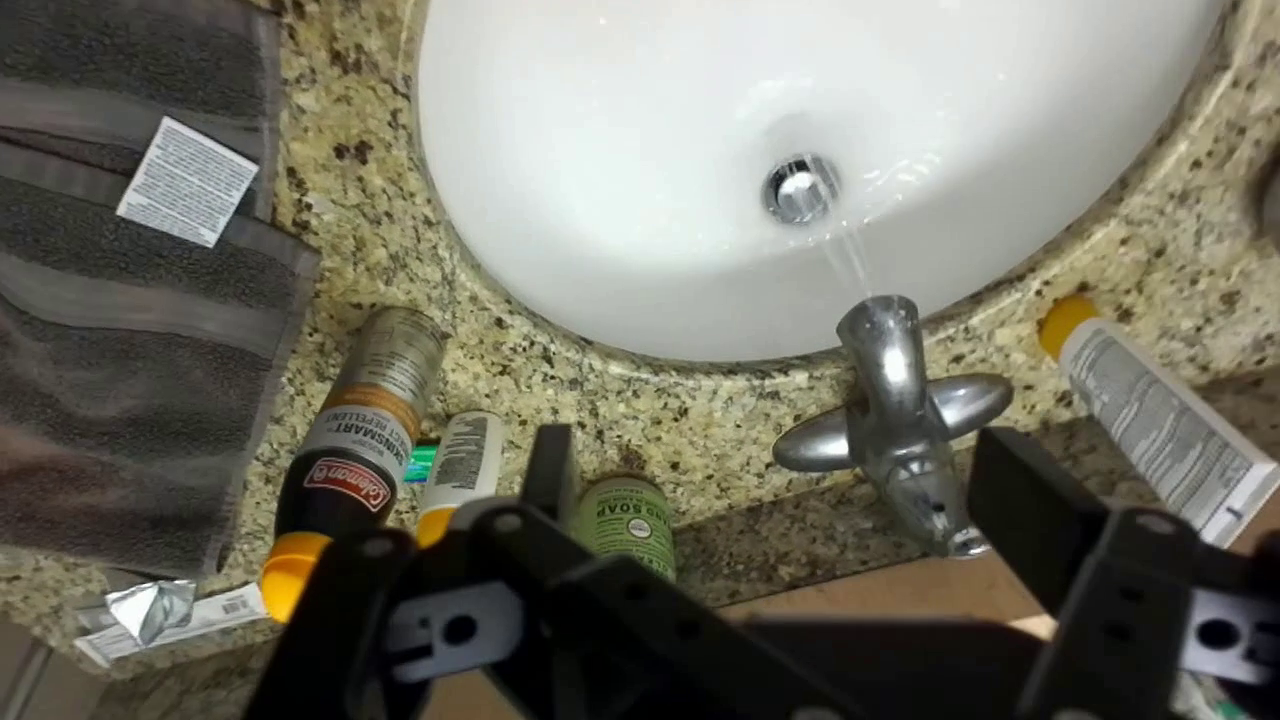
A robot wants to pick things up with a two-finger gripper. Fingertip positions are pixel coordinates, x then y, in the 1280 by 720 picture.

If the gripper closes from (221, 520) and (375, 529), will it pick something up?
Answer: Yes

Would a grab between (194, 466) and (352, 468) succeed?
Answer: No

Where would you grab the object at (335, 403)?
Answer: [[233, 533], [368, 531]]

